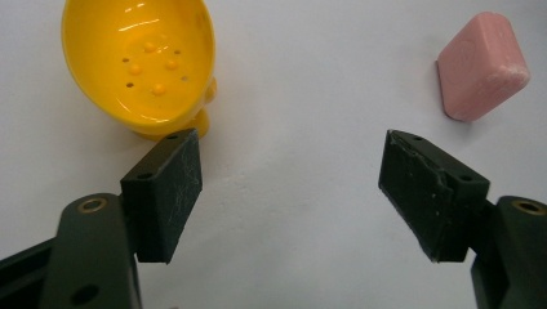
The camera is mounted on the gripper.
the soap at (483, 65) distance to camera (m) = 0.20
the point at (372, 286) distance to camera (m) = 0.16
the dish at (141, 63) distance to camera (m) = 0.17
